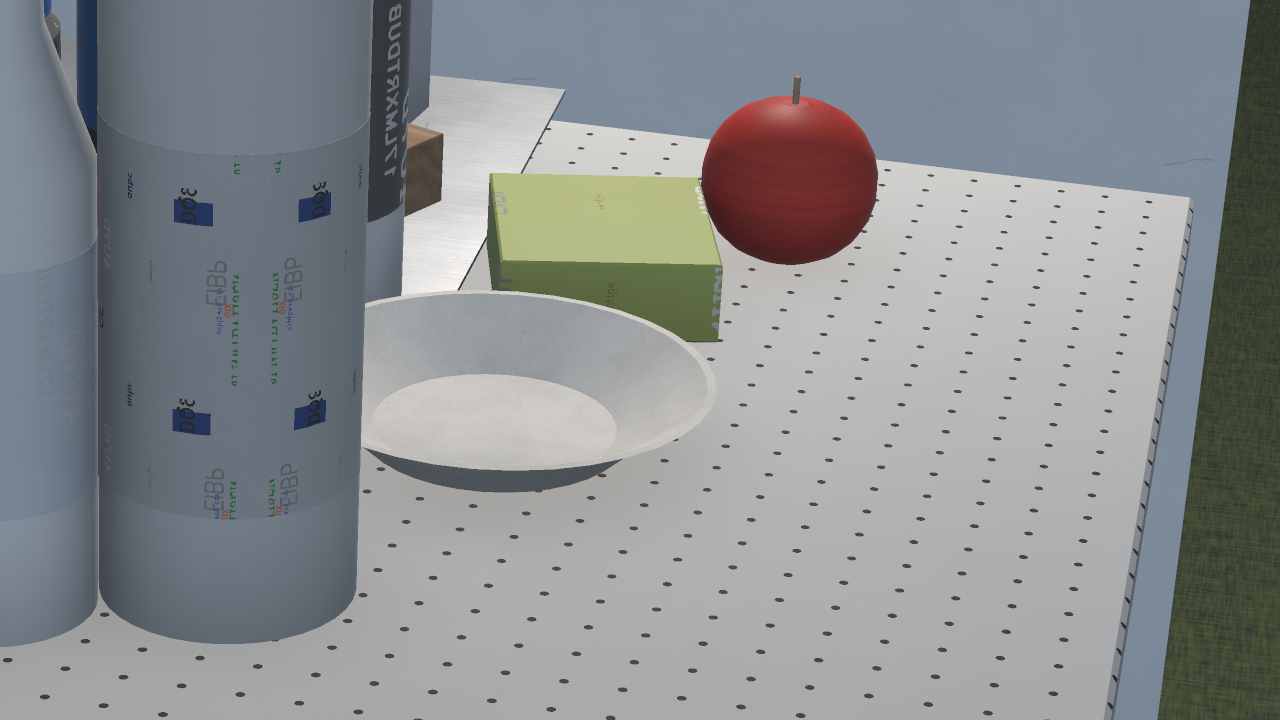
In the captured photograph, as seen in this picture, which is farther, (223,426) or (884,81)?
(884,81)

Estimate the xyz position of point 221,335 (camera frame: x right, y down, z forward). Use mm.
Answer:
(-116, -7, 1014)

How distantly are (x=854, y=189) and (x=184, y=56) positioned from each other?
0.389 m

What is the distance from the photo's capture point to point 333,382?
1038 millimetres

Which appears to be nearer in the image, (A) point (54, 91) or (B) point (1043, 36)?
(A) point (54, 91)

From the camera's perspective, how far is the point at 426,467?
1.133m

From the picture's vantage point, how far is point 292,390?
1.028 metres

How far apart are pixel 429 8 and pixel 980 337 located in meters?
0.289

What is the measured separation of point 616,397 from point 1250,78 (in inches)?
116.81

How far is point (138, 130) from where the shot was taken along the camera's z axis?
99.9 cm

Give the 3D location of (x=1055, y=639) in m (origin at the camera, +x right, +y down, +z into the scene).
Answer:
(0.123, 0.083, 1.085)

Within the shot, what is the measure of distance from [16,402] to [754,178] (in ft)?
1.222

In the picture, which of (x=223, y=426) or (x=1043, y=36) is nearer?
(x=223, y=426)

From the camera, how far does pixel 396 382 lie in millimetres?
1210

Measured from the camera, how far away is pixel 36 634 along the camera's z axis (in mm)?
1047

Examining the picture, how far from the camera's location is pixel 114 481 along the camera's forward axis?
1050 millimetres

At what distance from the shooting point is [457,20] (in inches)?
71.28

